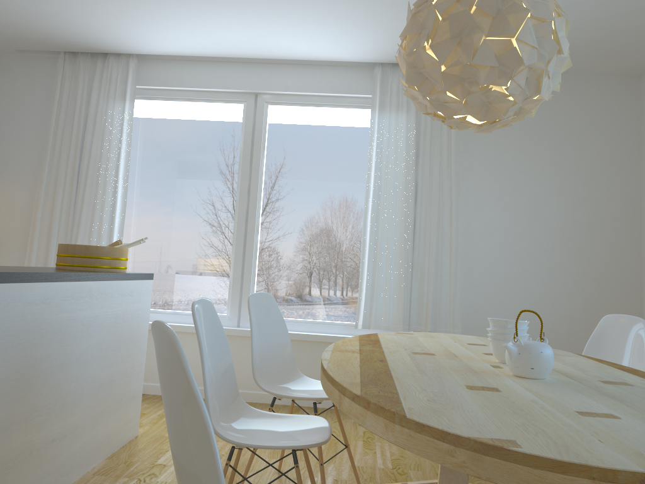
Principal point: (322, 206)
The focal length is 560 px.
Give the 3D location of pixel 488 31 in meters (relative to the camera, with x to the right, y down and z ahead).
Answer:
(0.55, -0.58, 1.85)

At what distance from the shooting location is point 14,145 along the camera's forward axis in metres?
4.65

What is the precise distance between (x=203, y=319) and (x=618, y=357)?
2064mm

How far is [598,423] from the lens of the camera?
4.00 feet

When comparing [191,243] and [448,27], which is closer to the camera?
[448,27]

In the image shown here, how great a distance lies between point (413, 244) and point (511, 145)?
111cm

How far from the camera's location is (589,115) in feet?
14.4

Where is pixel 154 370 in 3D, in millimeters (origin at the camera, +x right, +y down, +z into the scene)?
(-1315, 1280, 4352)

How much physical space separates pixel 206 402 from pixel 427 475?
5.48 feet

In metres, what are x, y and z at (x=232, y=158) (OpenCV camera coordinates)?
(-0.75, -0.40, 4.62)

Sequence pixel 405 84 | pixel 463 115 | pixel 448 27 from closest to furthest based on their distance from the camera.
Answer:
1. pixel 448 27
2. pixel 463 115
3. pixel 405 84

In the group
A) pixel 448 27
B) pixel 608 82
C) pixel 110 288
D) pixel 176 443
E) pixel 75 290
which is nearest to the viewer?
pixel 176 443

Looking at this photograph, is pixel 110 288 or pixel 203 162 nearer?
pixel 110 288

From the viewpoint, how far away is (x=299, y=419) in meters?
2.09

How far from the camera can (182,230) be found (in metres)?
4.57

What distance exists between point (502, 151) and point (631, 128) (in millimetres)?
1010

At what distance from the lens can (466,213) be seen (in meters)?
4.35

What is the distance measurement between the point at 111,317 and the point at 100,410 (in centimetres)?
46

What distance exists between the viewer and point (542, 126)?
440 cm

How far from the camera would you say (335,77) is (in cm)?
455

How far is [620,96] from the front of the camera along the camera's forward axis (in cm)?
439

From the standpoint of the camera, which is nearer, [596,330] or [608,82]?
[596,330]

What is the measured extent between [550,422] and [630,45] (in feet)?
11.5
